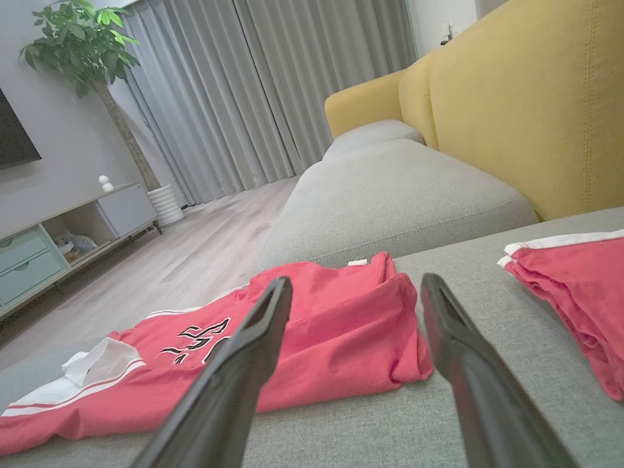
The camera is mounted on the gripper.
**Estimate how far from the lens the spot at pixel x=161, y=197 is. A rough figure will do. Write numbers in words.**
Eleven feet

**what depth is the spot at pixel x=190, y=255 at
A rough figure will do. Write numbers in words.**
Seven feet

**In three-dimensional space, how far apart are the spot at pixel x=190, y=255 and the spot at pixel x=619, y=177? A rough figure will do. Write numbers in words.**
Seven feet

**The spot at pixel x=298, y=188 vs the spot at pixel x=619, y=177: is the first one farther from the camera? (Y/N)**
Y

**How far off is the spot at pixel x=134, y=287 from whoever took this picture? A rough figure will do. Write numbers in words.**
Six feet

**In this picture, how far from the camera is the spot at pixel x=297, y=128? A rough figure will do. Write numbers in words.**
Twelve feet

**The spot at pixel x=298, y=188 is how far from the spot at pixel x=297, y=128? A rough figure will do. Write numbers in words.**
Nine feet

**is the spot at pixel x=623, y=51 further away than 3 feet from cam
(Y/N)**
N

